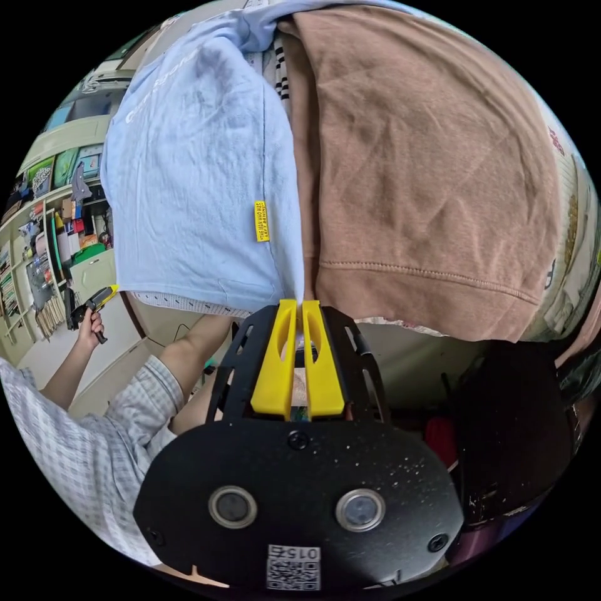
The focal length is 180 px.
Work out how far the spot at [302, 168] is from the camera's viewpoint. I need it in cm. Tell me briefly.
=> Relative to the camera, the spot at [302, 168] sits at a depth of 16.2 cm.
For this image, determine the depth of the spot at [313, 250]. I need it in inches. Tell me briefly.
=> Looking through the camera, the spot at [313, 250] is about 8.1 in away.
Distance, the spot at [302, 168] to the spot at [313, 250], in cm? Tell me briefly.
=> The spot at [313, 250] lies at a distance from the spot at [302, 168] of about 9.6 cm.
